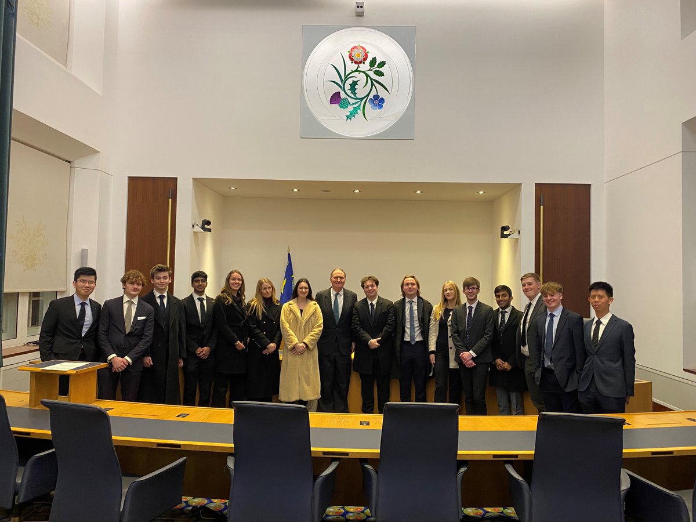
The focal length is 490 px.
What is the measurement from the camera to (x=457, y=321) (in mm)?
4789

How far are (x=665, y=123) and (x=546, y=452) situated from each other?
4190 millimetres

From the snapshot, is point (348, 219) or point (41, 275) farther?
point (348, 219)

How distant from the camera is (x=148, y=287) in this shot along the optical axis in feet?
20.9

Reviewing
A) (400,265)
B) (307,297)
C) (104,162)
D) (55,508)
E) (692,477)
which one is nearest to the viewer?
(55,508)

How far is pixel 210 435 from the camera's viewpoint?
2705mm

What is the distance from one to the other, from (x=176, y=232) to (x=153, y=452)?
3910 millimetres

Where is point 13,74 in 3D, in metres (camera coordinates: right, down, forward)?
(-2.90, -1.62, 4.23)

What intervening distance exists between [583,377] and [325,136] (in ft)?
14.0

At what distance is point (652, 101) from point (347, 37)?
3.70 metres

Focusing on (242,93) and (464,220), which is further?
(464,220)

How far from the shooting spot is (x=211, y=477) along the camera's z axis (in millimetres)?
3002

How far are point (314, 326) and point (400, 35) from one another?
4.07 meters

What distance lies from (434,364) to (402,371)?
32cm

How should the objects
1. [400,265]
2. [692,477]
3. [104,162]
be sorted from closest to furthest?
[692,477]
[104,162]
[400,265]

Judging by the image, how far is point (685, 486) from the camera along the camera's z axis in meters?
3.08

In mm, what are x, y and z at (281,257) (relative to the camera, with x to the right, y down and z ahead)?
(-1066, -60, 7836)

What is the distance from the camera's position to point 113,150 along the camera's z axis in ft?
21.2

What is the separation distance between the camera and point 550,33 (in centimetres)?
639

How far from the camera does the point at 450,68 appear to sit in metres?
6.40

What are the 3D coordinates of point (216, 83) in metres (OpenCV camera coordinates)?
(-1.75, -2.35, 6.46)

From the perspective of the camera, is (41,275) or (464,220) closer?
(41,275)

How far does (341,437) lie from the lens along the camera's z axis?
2740 millimetres
